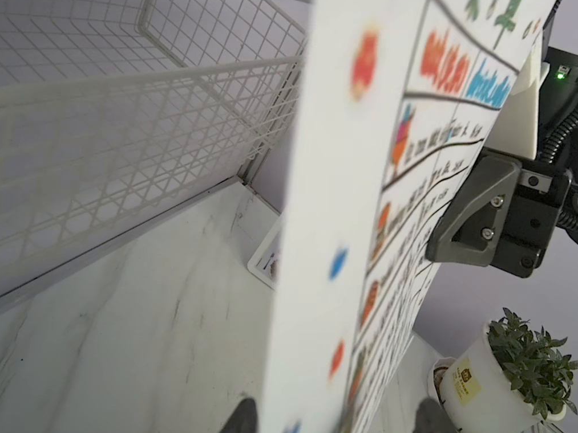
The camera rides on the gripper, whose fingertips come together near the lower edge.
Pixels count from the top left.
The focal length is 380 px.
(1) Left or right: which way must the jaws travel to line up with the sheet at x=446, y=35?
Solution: right
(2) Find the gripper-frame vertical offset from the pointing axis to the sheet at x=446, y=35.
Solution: 0.082 metres up
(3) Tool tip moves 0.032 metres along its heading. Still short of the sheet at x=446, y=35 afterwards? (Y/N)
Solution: N
